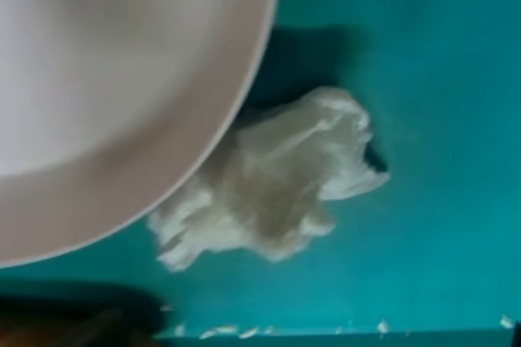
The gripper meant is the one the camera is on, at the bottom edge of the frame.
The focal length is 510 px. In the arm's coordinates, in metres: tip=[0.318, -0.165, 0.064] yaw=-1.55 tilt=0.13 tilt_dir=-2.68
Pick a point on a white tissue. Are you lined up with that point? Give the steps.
White tissue: pixel (286, 164)
Going straight down, the gripper lands at: (315, 246)
Offset right in the image: about -0.006 m
Offset up in the image: about 0.017 m
Image right, in the arm's axes = (cos(yaw), sin(yaw)) = (cos(-1.55), sin(-1.55)) = (0.021, -1.000)
Image up, in the arm's axes = (-sin(yaw), cos(yaw)) = (1.000, 0.021)
Move = offset right * image right + offset up * image up = -0.006 * (0.021, -1.000) + 0.017 * (1.000, 0.021) = (0.017, 0.006) m
Goal = tip + move = (0.318, -0.165) + (0.017, 0.006) = (0.335, -0.159) m
Length of the move = sqrt(0.017^2 + 0.006^2) = 0.018 m
Lined up (within 0.02 m)? 0.018 < 0.02, so yes
